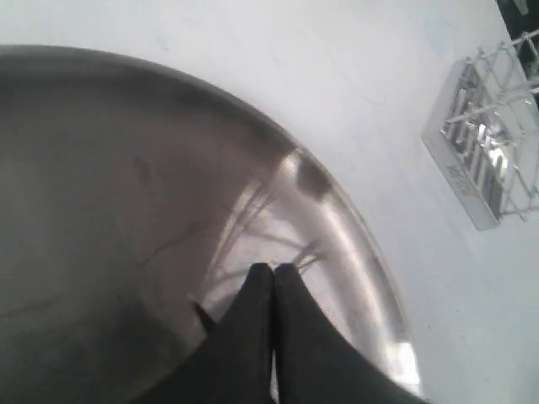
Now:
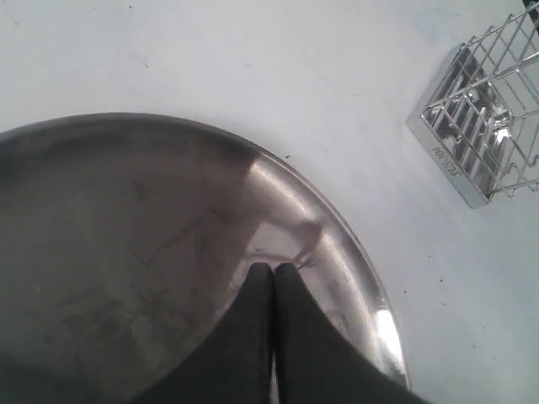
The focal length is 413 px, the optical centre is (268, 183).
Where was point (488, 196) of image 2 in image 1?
[498, 218]
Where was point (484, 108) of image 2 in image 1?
[482, 125]
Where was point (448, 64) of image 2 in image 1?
[456, 79]
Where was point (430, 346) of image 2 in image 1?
[452, 385]
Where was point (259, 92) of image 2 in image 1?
[286, 90]
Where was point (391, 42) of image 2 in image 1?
[405, 49]
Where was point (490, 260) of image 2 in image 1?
[496, 287]
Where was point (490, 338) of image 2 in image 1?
[500, 372]
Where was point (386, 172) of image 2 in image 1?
[406, 190]
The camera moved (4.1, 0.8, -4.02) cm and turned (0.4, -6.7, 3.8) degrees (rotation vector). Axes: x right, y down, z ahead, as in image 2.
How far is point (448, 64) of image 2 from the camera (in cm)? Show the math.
Match in image 1: (456, 79)
Lens distortion: small
Corrected for the turn = (456, 79) rotated by (-0.4, 6.7, -3.8) degrees = (510, 61)
Parallax in x = 510 − 448 = 62 px
Pixels from centre = 510 − 268 = 242 px
Depth = (focal length × move right − pixels from centre × move ahead) / parallax = (413 × 4.1 − 242 × (-4.02)) / 62 = (1693.3 − (-972.84)) / 62 = 2666.14 / 62 = 43.0 cm
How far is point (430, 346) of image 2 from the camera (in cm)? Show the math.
Match in image 1: (452, 385)
Lens distortion: small
Corrected for the turn = (452, 385) rotated by (-0.4, 6.7, -3.8) degrees = (529, 387)
Parallax in x = 529 − 430 = 99 px
Pixels from centre = 529 − 268 = 261 px
Depth = (focal length × move right − pixels from centre × move ahead) / parallax = (413 × 4.1 − 261 × (-4.02)) / 99 = (1693.3 − (-1049.22)) / 99 = 2742.52 / 99 = 27.7 cm
